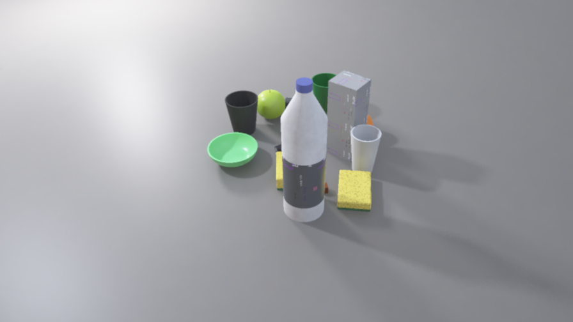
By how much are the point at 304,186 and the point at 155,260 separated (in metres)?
0.33

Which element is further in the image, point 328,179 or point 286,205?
point 328,179

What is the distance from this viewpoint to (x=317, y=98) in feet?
4.15

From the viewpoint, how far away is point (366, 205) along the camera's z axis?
97.3 centimetres

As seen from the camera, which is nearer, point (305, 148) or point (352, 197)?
point (305, 148)

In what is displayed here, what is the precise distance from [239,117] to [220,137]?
0.07 m

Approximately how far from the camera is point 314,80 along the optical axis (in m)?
1.28

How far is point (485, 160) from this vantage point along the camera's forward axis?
1114mm

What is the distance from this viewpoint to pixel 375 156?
105.3 centimetres

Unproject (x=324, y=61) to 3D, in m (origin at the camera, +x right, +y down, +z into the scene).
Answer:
(0.129, -0.338, 1.548)

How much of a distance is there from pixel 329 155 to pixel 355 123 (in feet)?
0.41

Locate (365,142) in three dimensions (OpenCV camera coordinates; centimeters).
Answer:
(17.5, -4.2, 100.8)

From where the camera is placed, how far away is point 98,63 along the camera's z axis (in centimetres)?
157.3

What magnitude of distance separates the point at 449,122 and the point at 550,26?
2.798 ft

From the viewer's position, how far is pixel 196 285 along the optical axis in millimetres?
846

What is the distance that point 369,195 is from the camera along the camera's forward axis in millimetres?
991

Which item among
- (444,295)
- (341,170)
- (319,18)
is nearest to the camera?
(444,295)
